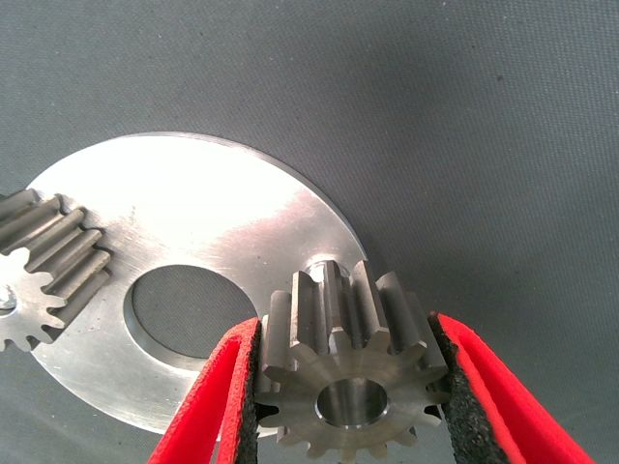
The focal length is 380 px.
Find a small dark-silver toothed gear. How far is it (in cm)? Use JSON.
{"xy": [342, 372], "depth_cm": 7.5}
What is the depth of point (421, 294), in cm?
13.8
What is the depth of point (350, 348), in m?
0.07
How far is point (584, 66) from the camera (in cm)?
10.2
